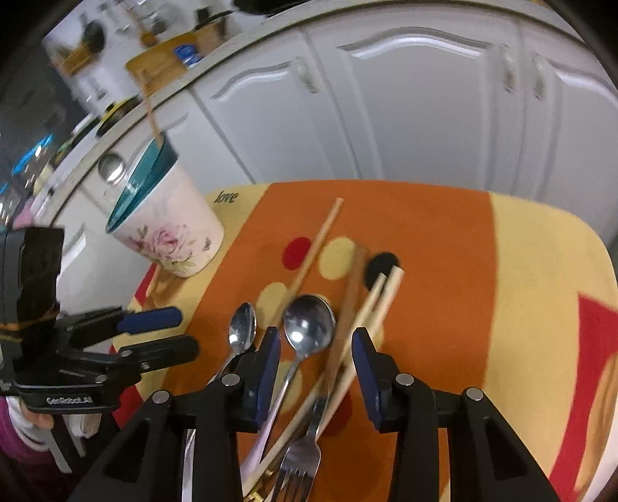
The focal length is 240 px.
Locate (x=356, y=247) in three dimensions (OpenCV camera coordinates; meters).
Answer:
(0.038, -0.022, 0.194)

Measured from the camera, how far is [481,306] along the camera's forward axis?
130mm

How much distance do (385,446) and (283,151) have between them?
77.5 cm

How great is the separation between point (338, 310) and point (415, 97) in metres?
0.493

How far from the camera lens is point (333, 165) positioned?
0.666 m

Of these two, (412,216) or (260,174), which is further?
(260,174)

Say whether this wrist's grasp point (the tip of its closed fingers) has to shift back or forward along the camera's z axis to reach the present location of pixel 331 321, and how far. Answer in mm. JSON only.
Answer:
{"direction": "forward", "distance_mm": 25}

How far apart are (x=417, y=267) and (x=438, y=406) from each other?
11.7cm

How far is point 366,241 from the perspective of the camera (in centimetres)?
19.4

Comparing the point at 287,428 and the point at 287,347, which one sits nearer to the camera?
the point at 287,428

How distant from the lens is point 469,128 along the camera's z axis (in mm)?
362

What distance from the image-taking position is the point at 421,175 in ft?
1.812

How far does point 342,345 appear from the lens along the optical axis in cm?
14.8

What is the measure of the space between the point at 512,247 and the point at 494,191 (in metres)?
0.493

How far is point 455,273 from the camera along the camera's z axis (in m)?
0.149

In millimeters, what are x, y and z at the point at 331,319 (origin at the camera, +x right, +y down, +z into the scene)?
(13, 30, 154)

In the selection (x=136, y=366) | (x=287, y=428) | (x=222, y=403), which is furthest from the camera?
(x=287, y=428)

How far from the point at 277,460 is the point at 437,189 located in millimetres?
259

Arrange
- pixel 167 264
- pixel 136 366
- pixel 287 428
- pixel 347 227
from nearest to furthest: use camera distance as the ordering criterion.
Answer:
pixel 136 366 < pixel 287 428 < pixel 347 227 < pixel 167 264

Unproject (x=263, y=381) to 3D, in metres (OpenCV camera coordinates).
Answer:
(-0.018, 0.040, 0.081)

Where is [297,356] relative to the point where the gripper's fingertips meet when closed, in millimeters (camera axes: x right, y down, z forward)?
(-10, 22, 33)

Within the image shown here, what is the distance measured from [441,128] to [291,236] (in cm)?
46.1

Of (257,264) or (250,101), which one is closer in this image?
(257,264)

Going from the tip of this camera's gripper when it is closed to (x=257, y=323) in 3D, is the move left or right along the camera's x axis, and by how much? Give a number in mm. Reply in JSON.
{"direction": "left", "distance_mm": 45}

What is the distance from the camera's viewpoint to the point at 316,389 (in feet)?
0.466

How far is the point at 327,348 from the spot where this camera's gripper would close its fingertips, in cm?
3.4

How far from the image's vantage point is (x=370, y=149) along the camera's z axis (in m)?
0.557
